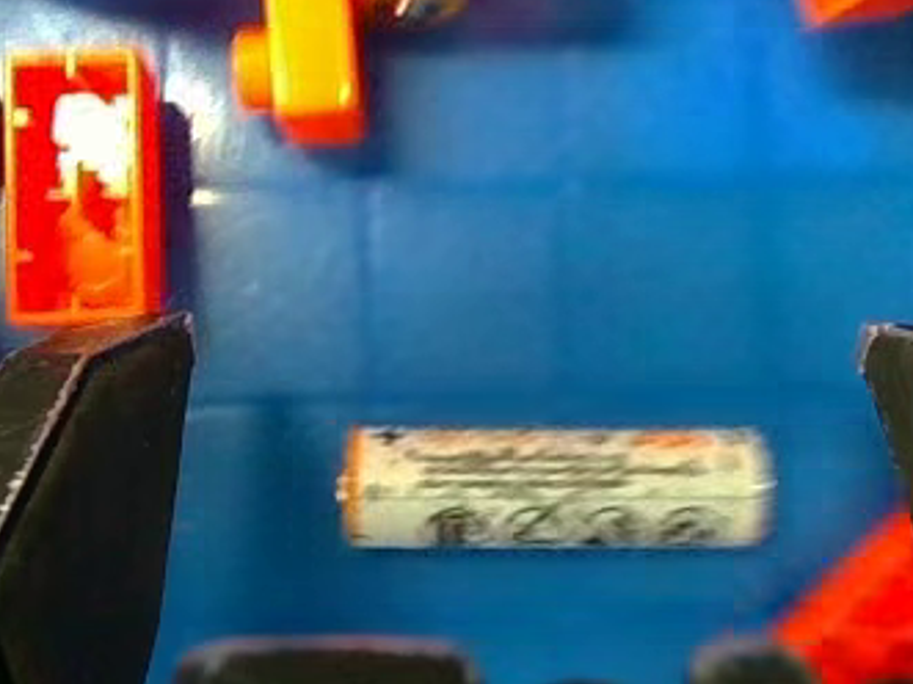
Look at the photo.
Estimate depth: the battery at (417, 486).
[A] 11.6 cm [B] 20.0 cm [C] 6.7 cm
A
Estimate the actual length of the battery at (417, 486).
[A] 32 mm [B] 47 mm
B
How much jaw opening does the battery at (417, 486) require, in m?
0.013 m
